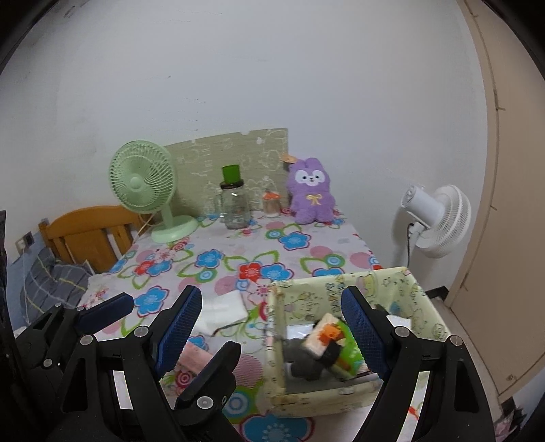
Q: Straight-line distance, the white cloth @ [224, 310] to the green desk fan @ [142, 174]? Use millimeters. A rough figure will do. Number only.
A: 401
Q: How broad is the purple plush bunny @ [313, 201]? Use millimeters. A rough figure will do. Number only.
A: 118
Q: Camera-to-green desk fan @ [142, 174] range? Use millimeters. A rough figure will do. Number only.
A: 454
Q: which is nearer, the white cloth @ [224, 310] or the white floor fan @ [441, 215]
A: white cloth
